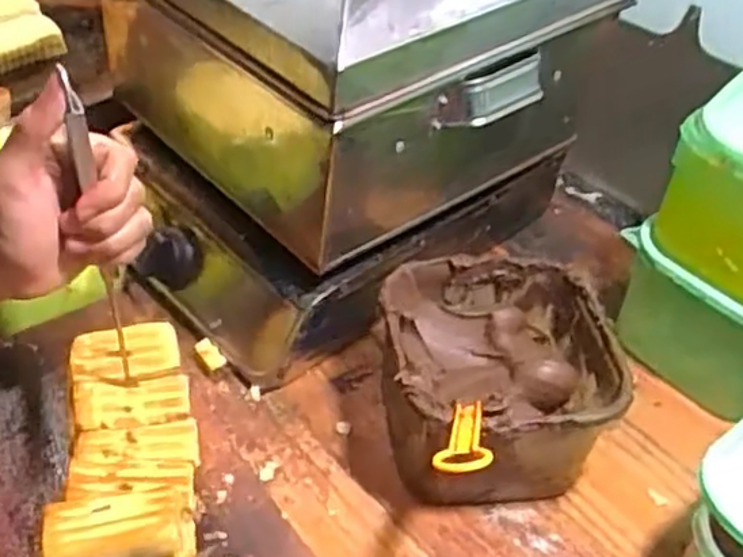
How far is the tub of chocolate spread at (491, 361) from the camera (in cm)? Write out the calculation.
Opposite edges: (498, 248), (498, 504)
Real span ≈ 17.9 cm
Apparent span = 504 - 248 = 256 px
Focal length ≈ 830 px
Depth = focal length × real span / apparent span = 830 × 17.9 / 256 = 58.0 cm
